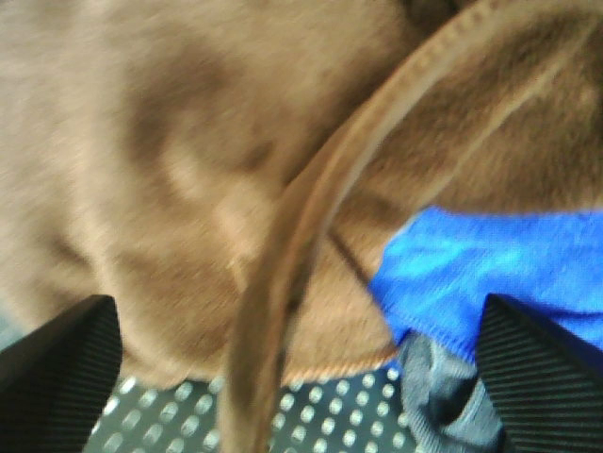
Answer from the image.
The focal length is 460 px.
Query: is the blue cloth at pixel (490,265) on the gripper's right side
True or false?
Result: true
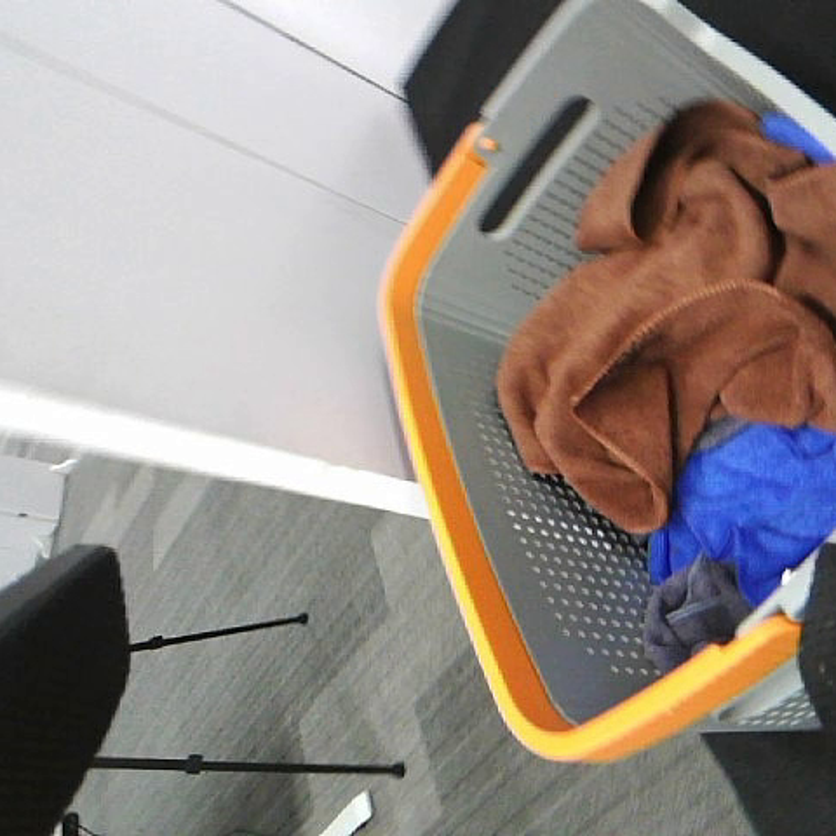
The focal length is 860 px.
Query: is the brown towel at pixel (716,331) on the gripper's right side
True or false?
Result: true
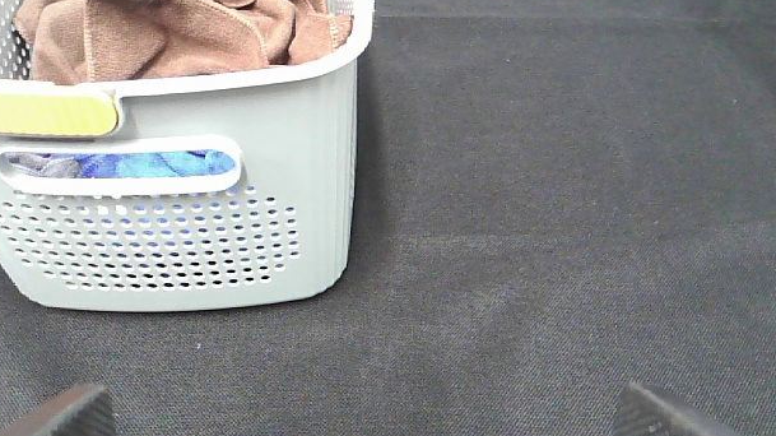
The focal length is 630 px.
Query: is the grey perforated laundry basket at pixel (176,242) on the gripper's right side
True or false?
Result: false
